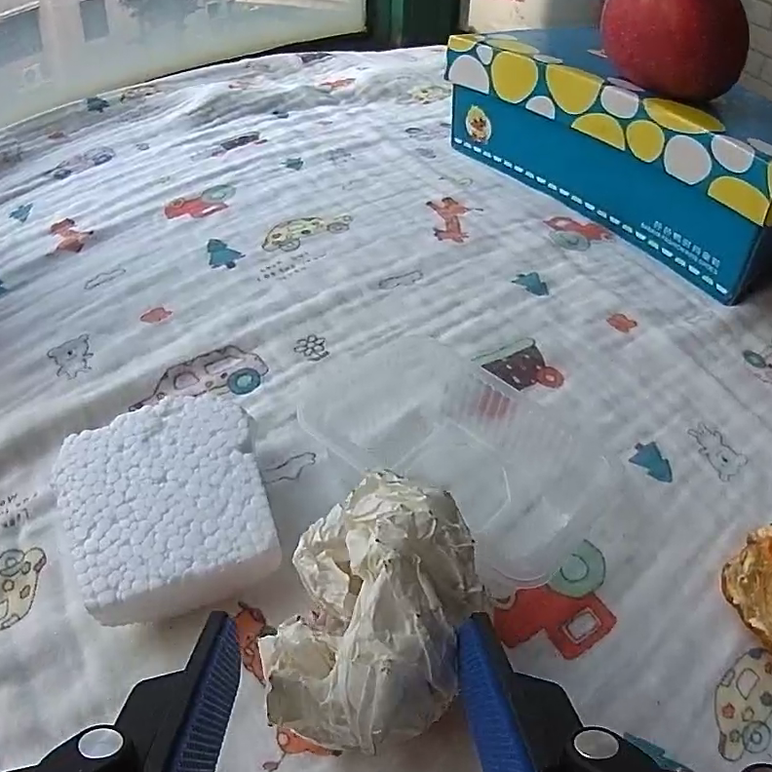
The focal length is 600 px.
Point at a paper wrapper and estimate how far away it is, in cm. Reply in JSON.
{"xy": [364, 672], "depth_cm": 11.5}
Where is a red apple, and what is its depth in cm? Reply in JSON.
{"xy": [673, 24], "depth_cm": 19.7}
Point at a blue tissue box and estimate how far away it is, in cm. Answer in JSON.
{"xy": [715, 187], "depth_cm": 21.9}
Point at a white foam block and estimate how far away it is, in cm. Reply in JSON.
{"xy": [163, 504], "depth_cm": 16.0}
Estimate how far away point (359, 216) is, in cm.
29.9
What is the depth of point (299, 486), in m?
0.194
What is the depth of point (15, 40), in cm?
33.9
